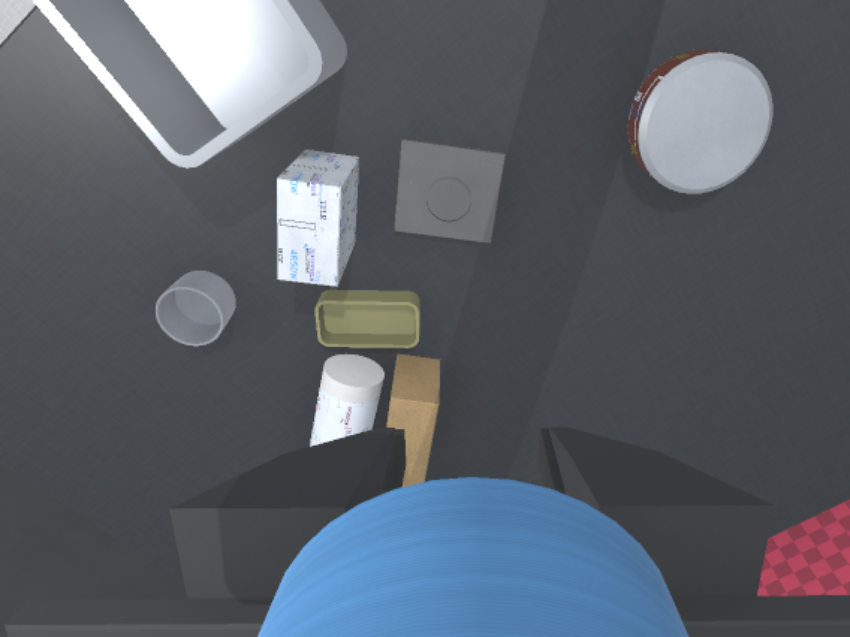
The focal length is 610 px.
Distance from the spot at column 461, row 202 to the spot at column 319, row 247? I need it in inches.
4.6
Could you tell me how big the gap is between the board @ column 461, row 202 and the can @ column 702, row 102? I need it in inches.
3.3
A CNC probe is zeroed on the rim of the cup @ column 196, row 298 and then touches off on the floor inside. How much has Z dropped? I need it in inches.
1.2
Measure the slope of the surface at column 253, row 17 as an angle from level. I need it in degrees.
0
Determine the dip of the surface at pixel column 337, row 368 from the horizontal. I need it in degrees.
90
